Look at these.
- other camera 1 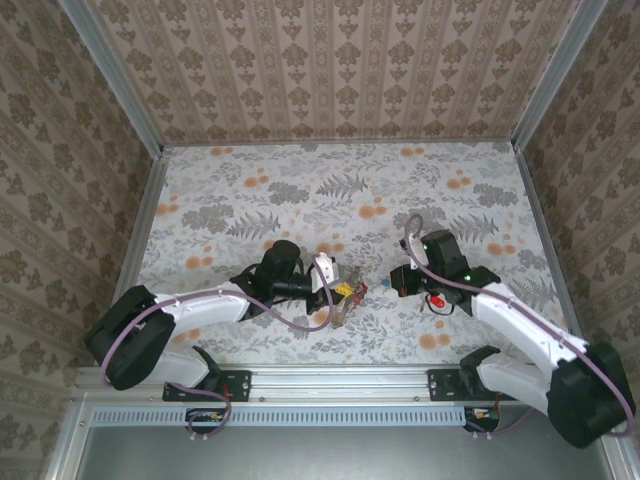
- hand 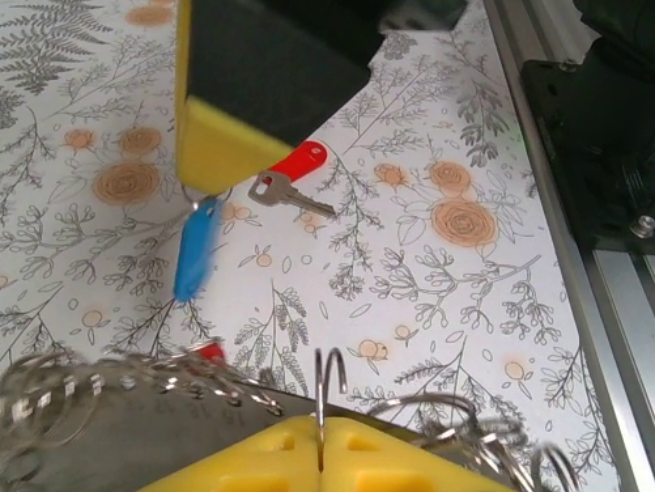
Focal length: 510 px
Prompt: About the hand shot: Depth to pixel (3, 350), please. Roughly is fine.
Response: around 22 cm

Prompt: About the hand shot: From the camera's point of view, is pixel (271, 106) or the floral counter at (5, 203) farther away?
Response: the floral counter at (5, 203)

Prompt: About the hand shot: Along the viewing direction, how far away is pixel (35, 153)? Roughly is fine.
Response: around 31 cm

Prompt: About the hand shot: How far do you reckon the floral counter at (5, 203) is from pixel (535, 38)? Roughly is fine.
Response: around 45 cm

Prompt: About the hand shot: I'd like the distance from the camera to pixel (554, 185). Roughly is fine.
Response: around 34 cm

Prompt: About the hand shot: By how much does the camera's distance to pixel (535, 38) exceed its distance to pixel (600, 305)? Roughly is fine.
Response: around 20 cm

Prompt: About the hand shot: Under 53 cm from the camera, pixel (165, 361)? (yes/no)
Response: yes

